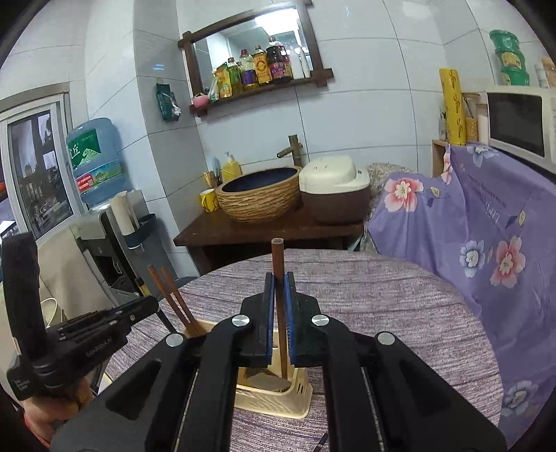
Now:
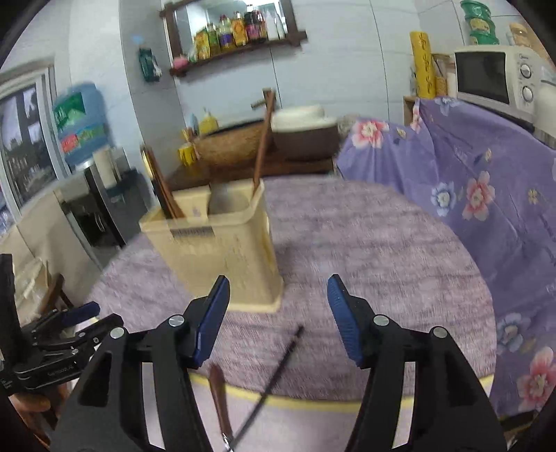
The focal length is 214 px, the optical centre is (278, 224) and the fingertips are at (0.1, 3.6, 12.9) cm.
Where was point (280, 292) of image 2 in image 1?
[308, 402]
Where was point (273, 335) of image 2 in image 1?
[300, 439]
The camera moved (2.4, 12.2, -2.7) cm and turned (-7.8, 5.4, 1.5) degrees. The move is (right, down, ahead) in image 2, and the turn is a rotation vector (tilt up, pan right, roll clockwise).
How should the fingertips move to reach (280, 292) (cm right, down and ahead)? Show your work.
Same point in image 1: (308, 402)
Lens distortion: too large to triangulate
Depth ≈ 28.3 cm
Right of the camera ≈ 0.2 cm
Down from the camera ≈ 9.3 cm
From the fingertips = (right, down, depth) − fingertips = (0.2, 9.3, 28.3) − (0.1, 3.6, 12.9) = (0.1, 5.7, 15.4) cm
Between the fingers? no
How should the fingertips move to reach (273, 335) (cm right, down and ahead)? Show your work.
Same point in image 1: (300, 439)
Lens distortion: too large to triangulate
Depth ≈ 23.8 cm
Right of the camera ≈ -0.7 cm
Down from the camera ≈ 13.6 cm
From the fingertips = (right, down, depth) − fingertips = (-0.7, 13.6, 23.8) − (0.1, 3.6, 12.9) = (-0.8, 10.0, 10.9) cm
Between the fingers? no
